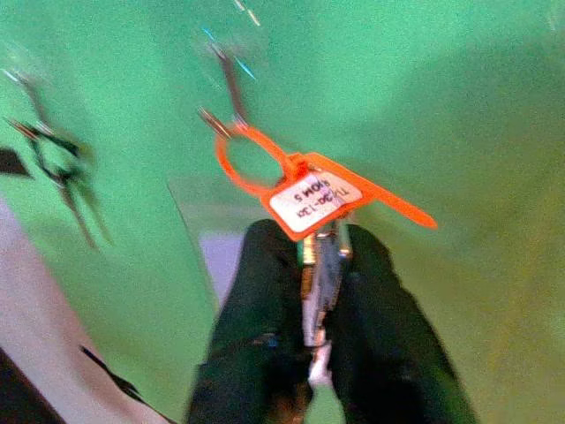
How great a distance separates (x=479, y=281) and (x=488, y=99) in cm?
5.1

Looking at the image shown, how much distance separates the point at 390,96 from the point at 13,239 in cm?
26.6

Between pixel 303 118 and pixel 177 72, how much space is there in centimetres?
4.4

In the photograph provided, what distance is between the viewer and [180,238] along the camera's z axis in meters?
0.156

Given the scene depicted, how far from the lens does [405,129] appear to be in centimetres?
8.9

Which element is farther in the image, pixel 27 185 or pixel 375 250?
pixel 27 185

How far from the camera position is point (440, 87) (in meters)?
0.081

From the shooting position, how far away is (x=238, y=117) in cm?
10.8

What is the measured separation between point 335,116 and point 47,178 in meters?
0.157

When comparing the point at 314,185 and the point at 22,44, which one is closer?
the point at 314,185

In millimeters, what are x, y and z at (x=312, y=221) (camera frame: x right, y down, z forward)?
(7, 3, 83)

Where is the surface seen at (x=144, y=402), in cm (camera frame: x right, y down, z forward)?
(-12.3, 17.3, 31.6)

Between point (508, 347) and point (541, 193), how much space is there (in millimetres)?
54

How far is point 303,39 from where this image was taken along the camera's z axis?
0.292 ft

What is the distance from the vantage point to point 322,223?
8.2 centimetres

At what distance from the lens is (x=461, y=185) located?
0.089 metres

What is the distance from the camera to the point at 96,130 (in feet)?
0.468

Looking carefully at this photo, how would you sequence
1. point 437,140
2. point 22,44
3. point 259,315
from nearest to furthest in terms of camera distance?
1. point 259,315
2. point 437,140
3. point 22,44

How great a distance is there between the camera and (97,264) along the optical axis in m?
0.205

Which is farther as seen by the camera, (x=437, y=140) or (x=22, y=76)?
(x=22, y=76)

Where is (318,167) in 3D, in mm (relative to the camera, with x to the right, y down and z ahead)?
(10, -11, 96)

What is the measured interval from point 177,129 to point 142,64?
0.023 m

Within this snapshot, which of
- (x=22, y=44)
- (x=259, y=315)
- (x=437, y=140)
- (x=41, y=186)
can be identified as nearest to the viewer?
(x=259, y=315)
